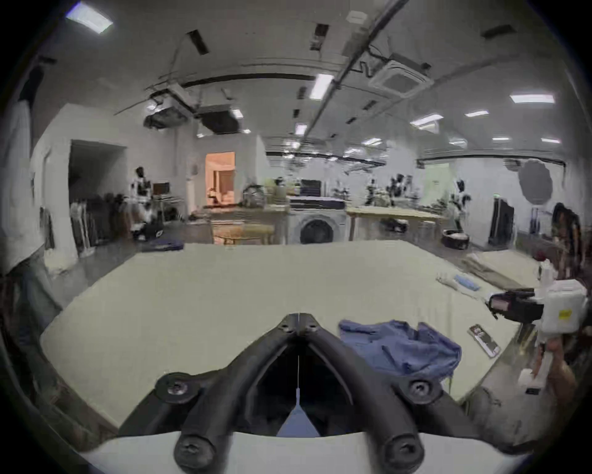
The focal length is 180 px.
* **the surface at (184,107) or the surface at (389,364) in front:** surface at (389,364)
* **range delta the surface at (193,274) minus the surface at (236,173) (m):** -5.3
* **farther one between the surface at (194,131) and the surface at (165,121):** surface at (194,131)
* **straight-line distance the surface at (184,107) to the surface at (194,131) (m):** 1.3
